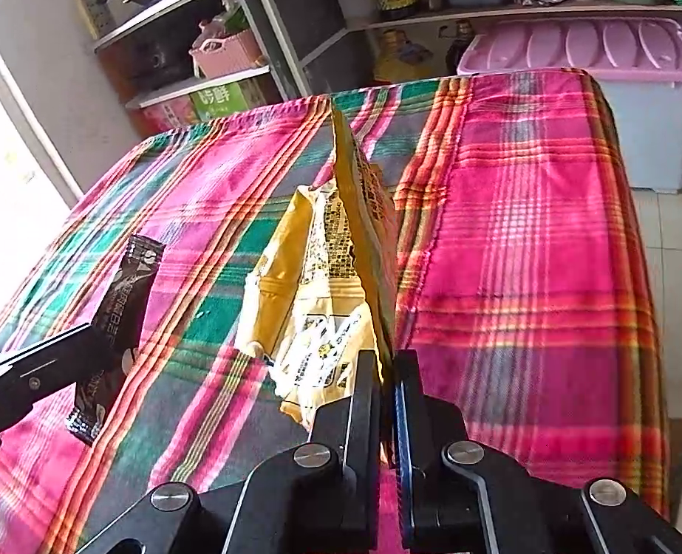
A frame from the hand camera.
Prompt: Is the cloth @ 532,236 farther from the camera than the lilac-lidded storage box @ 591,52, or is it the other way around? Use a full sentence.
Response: For the cloth @ 532,236 versus the lilac-lidded storage box @ 591,52, the deeper object is the lilac-lidded storage box.

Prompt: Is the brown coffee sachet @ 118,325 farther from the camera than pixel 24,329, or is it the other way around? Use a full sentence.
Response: For the brown coffee sachet @ 118,325 versus pixel 24,329, the deeper object is pixel 24,329.

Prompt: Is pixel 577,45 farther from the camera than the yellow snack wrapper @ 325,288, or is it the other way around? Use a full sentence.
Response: For pixel 577,45 versus the yellow snack wrapper @ 325,288, the deeper object is pixel 577,45.

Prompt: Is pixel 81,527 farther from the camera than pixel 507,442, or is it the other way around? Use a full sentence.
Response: For pixel 81,527 versus pixel 507,442, the deeper object is pixel 81,527.

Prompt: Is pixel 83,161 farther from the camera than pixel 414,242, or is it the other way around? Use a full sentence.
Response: For pixel 83,161 versus pixel 414,242, the deeper object is pixel 83,161.

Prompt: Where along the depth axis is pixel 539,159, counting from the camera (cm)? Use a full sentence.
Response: Along the camera's viewing axis, pixel 539,159 is 26.5 cm out.

